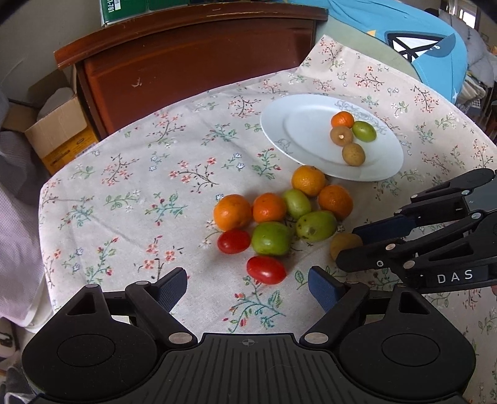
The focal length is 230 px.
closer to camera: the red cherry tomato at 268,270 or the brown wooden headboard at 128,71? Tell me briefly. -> The red cherry tomato sits closer.
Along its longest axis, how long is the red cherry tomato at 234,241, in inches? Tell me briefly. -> It comes to about 1.1 inches.
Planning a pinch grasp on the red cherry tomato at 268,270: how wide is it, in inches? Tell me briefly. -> Approximately 0.8 inches.
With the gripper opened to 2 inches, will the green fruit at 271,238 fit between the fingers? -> yes
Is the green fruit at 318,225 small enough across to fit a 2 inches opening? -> yes
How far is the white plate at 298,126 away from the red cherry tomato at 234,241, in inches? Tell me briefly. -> 7.9 inches or so.
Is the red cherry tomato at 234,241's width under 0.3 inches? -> no
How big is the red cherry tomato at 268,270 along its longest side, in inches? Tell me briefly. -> It measures roughly 1.2 inches.
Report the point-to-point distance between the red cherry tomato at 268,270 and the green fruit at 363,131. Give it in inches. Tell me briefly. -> The distance is about 9.1 inches.
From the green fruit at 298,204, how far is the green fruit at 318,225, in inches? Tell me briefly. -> 1.1 inches or so.
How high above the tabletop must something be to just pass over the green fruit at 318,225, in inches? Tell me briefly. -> Its top is 0.8 inches up.
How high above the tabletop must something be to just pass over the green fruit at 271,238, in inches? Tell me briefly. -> Its top is 0.9 inches up.
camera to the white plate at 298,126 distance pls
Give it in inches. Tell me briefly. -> Roughly 11.8 inches from the viewpoint.
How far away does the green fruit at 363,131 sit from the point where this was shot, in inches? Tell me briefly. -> The depth is 10.6 inches.
